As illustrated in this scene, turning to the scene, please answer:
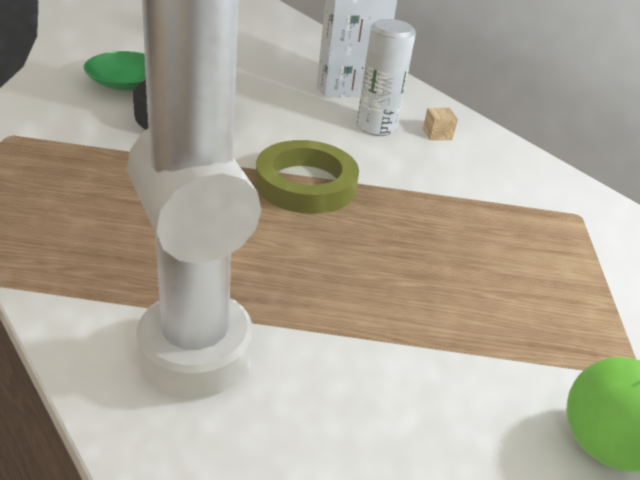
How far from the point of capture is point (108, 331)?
530mm

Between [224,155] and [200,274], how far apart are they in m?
0.09

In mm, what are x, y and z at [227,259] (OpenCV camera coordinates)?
(-63, 13, 449)

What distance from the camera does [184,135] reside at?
37.0 centimetres

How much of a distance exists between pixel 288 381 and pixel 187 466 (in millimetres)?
102

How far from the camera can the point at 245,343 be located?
49.0cm

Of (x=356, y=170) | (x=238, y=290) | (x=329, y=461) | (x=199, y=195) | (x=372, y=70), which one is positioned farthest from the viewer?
(x=372, y=70)

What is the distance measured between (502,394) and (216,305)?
9.32 inches

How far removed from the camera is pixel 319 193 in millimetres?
674

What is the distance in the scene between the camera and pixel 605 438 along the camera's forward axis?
0.44 meters

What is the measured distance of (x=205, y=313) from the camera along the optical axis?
1.504 ft

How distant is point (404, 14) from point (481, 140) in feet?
1.42

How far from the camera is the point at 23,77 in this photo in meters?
0.86

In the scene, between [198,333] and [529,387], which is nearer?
[198,333]

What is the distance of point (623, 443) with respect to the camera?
0.43 m

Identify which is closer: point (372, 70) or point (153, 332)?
point (153, 332)

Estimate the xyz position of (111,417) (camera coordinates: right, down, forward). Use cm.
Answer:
(-14.8, 12.6, 46.6)
